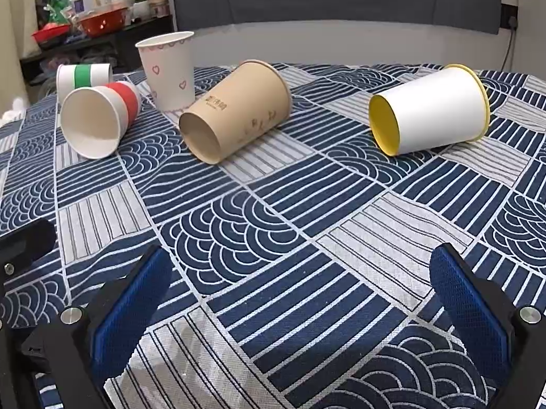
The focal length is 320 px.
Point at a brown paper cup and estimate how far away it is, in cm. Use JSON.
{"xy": [249, 101], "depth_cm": 25.7}
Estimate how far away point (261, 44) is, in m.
1.060
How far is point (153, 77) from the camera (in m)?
0.342
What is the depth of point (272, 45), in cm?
105.6
